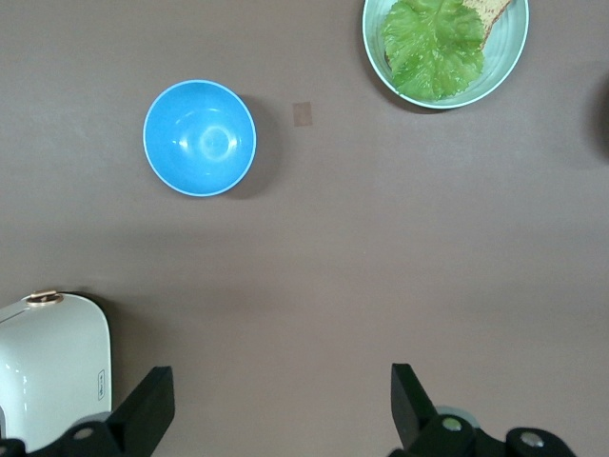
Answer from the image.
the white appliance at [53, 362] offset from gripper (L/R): left by 27.4 centimetres
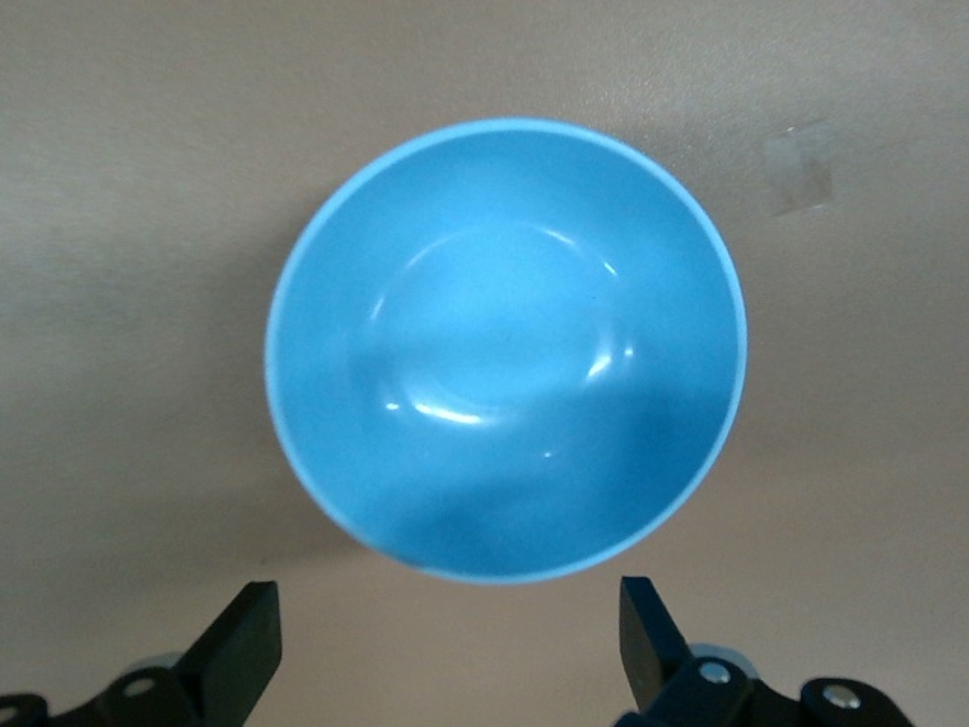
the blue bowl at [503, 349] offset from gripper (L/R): right by 1.5 centimetres
